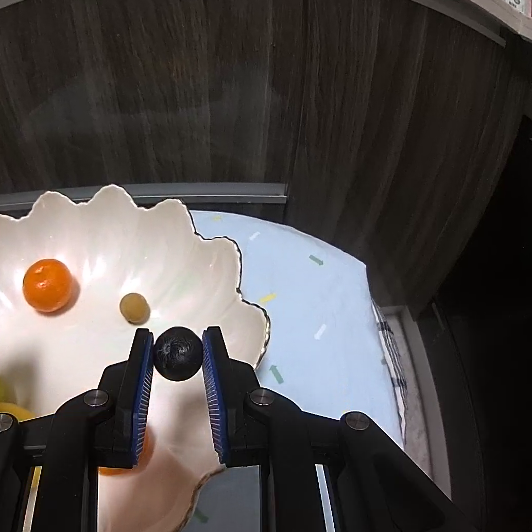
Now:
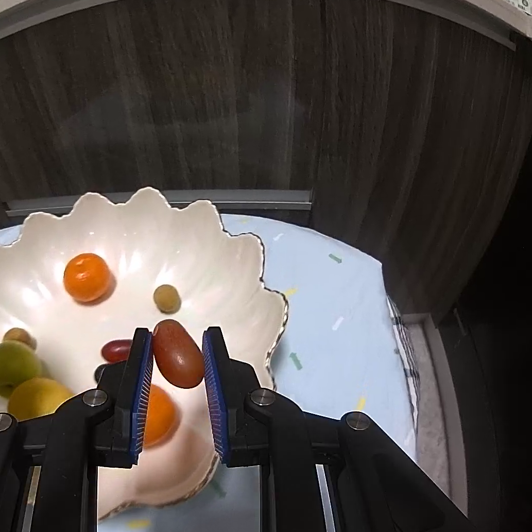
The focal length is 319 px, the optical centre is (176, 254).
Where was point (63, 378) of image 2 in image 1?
[27, 400]
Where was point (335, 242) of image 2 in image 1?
[313, 241]
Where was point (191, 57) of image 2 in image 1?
[161, 44]
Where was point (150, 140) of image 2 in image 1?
[116, 132]
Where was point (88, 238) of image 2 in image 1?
[48, 242]
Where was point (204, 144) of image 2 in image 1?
[173, 136]
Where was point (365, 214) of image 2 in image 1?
[343, 208]
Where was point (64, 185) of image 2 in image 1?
[27, 180]
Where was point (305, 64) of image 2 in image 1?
[284, 52]
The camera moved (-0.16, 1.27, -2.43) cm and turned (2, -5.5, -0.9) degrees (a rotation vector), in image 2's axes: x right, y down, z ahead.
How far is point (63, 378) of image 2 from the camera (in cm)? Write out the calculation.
Match in image 1: (27, 400)
Lens distortion: too large to triangulate
Depth by eye ≈ 23.8 cm
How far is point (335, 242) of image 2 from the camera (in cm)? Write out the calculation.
Match in image 1: (313, 241)
Lens distortion: too large to triangulate
Depth by eye ≈ 29.7 cm
